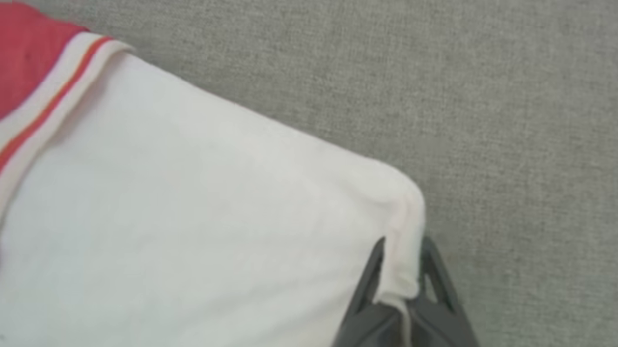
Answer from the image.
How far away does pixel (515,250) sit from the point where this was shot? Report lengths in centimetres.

13.5 cm

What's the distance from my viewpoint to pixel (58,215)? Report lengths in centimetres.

14.7 cm

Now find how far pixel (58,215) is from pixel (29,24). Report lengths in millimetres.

69 mm

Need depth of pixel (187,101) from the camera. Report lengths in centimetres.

15.7 cm

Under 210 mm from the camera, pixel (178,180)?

yes

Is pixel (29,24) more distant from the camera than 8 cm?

yes

